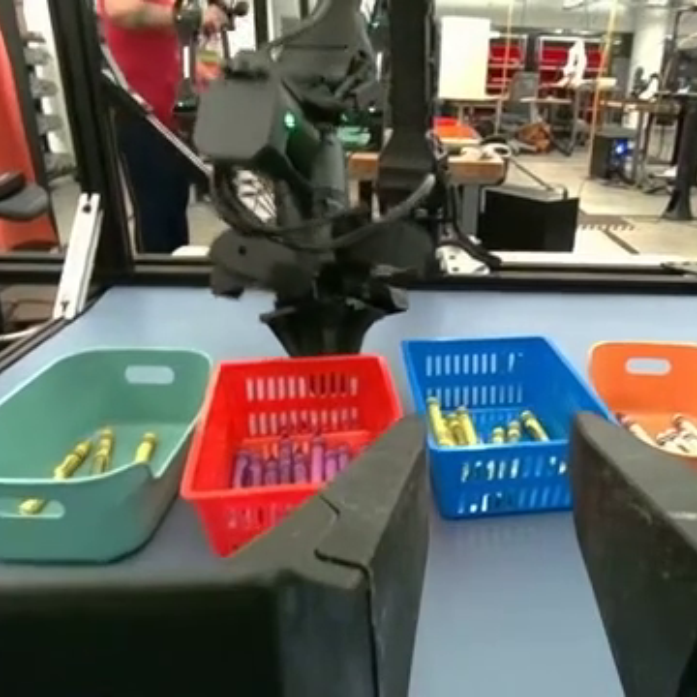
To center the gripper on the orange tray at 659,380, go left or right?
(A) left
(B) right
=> (B) right
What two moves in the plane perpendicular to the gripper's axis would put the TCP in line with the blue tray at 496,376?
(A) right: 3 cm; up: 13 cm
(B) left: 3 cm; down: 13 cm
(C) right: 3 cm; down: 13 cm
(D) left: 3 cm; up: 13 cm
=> (C) right: 3 cm; down: 13 cm
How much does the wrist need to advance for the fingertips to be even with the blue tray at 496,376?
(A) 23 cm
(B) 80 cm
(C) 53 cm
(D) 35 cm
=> (D) 35 cm
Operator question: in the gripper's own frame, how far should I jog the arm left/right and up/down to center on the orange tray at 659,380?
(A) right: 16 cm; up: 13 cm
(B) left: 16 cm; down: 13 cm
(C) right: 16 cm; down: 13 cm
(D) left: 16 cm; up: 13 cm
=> (C) right: 16 cm; down: 13 cm
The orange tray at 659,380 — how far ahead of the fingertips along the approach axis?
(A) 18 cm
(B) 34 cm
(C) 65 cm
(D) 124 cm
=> (B) 34 cm
